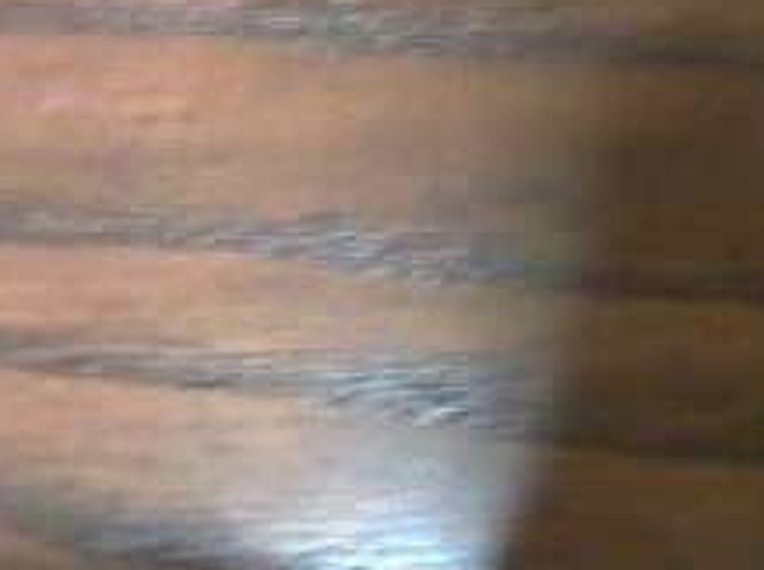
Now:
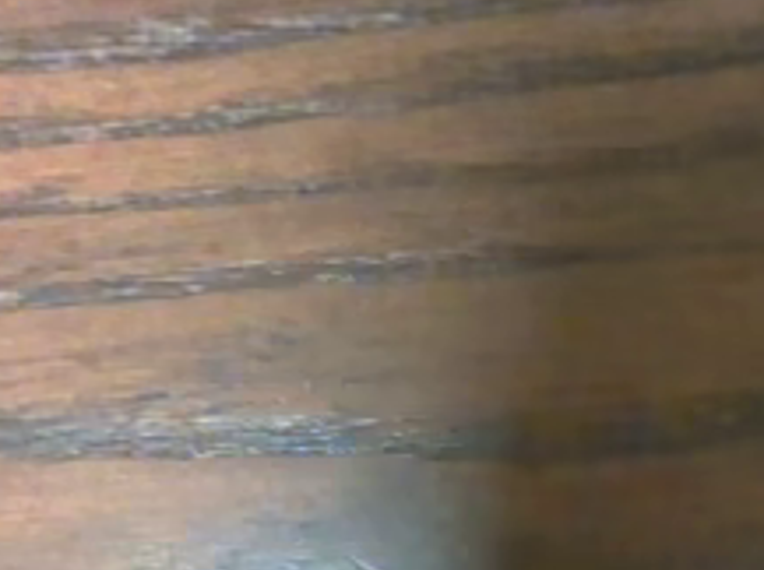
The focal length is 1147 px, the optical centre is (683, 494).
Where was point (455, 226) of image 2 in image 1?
out of view
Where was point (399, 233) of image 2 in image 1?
out of view
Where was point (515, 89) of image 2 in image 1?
out of view
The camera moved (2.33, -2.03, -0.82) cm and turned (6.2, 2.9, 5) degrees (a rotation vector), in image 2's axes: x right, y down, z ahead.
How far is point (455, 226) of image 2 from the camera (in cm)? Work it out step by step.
Same point in image 1: out of view, so can't triangulate
Estimated depth ≈ 10.0 cm
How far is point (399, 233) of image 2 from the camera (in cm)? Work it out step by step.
Same point in image 1: out of view, so can't triangulate
Estimated depth ≈ 10.0 cm
